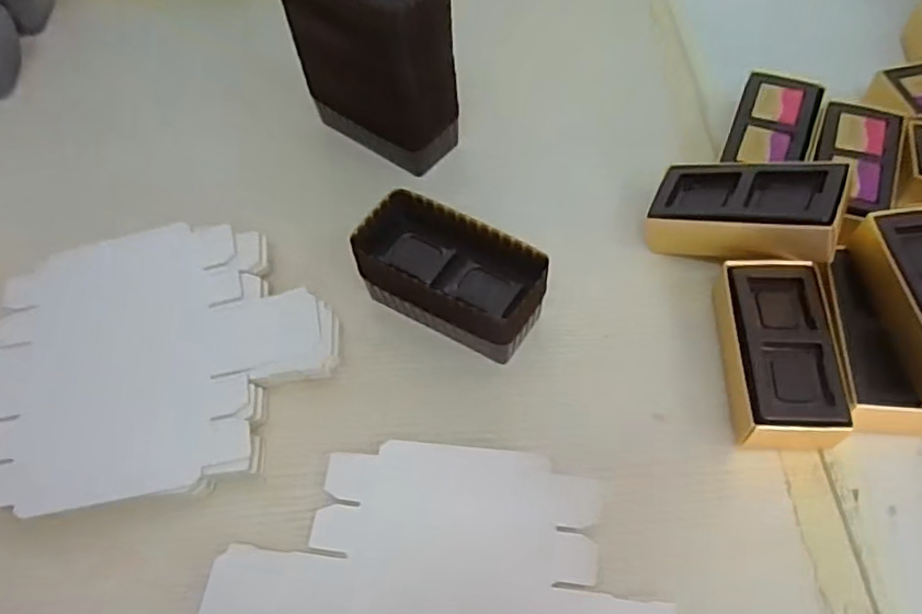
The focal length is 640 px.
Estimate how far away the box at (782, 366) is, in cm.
38.2
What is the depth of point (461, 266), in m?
0.380
